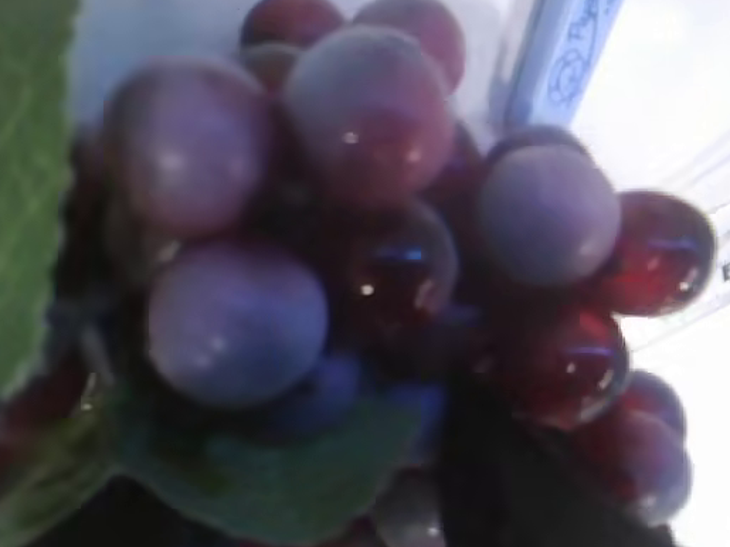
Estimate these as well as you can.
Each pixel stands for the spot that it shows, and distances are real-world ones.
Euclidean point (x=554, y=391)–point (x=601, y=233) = 0.023 m
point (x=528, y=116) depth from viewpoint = 0.141 m
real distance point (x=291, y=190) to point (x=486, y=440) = 0.042 m
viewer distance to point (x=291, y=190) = 0.089 m
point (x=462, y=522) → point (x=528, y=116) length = 0.079 m
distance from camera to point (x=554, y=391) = 0.100 m
